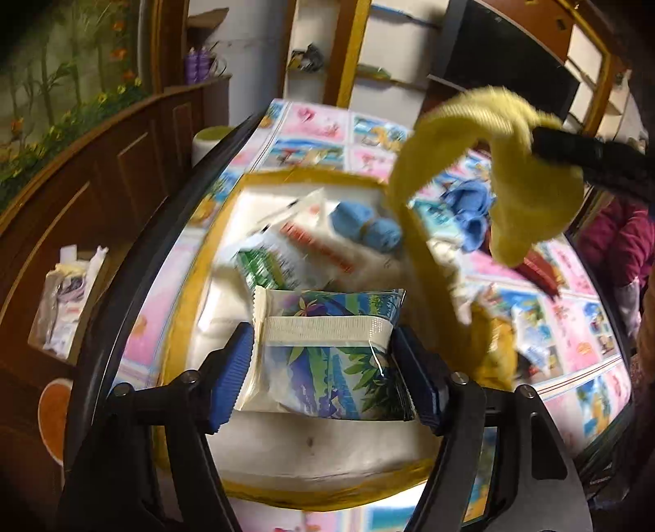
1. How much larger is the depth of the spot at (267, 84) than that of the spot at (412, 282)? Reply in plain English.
It's 103.3 cm deeper.
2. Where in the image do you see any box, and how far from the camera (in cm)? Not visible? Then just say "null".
(192, 295), 15.7 cm
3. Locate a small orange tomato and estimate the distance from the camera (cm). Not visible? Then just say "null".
null
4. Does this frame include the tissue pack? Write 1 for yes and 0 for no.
1
